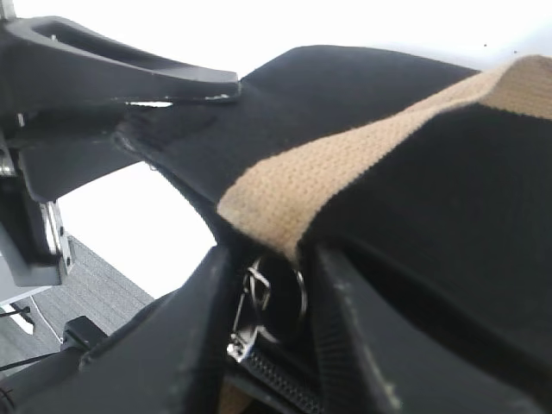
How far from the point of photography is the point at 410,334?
76 mm

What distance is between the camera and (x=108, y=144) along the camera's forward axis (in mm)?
158

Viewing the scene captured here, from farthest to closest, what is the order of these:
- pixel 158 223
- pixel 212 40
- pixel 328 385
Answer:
pixel 158 223, pixel 212 40, pixel 328 385

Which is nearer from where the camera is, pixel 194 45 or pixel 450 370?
pixel 450 370

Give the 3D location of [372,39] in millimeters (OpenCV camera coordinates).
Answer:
(57, -92, 256)

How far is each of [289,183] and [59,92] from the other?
0.080 meters

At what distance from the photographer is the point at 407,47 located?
246 mm

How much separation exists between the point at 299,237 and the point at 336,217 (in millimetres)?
12

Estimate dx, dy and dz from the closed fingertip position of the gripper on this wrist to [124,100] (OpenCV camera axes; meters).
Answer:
(-0.050, -0.056, 0.020)

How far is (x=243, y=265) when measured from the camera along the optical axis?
11.7 cm

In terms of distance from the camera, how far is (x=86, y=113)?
14.8 centimetres

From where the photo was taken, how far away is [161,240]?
0.405 metres

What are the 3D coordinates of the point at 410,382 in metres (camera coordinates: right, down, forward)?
(0.019, 0.027, 0.061)

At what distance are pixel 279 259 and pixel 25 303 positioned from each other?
2.581 meters

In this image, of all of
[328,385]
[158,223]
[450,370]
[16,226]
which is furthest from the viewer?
[158,223]

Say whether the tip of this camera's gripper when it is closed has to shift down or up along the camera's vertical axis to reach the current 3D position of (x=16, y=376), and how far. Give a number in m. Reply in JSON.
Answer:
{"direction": "down", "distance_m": 0.161}

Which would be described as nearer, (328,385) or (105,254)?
(328,385)

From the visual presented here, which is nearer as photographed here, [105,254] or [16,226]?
[16,226]

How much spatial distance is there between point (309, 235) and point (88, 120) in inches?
3.60

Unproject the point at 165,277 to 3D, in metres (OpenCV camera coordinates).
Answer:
(-0.110, 0.084, 0.415)

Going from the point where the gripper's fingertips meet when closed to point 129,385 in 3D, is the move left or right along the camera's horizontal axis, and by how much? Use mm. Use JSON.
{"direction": "left", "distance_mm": 20}

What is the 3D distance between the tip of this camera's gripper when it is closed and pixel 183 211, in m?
0.271

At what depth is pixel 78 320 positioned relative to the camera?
50.0 centimetres

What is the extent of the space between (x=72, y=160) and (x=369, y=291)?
0.119 m

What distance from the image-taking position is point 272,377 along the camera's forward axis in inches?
4.34

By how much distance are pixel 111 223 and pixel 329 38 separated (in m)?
0.298

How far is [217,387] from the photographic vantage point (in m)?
0.099
